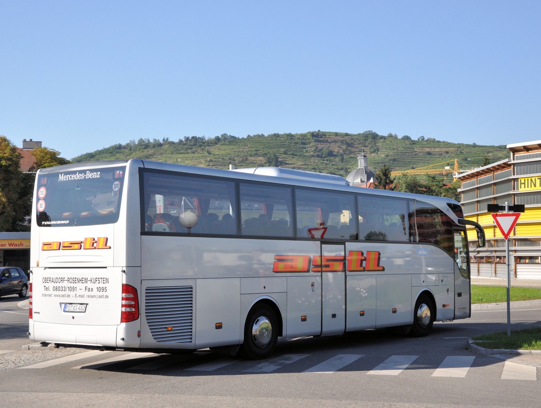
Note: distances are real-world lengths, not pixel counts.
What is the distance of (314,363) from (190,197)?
3.55 m

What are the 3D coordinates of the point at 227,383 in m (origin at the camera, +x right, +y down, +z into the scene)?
(-0.59, 2.48, 9.38)

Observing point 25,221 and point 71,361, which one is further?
point 25,221

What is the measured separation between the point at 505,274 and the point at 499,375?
45.8 m

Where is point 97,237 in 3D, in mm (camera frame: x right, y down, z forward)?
(-2592, 499, 10172)

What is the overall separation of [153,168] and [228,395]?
3772 mm

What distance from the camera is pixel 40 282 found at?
1085 centimetres

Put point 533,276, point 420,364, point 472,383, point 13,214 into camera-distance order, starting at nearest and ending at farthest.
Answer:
point 472,383, point 420,364, point 533,276, point 13,214

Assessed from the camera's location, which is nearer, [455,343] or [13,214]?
[455,343]

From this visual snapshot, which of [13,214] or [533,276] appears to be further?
[13,214]

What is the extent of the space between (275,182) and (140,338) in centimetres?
417

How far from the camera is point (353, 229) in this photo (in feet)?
47.1

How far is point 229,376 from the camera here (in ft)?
33.1

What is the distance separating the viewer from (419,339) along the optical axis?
15.6m

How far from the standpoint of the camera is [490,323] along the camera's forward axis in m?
19.3

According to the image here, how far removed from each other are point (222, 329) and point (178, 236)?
5.80 feet

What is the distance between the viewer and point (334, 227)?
45.4ft

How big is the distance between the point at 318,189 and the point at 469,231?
53.9 meters

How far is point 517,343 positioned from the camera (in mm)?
12562

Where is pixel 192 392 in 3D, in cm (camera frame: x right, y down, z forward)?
(-100, 242, 872)

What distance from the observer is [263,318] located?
39.7 feet

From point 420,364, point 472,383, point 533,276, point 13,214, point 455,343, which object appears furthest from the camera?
point 13,214

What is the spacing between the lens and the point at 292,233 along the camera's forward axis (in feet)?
41.9
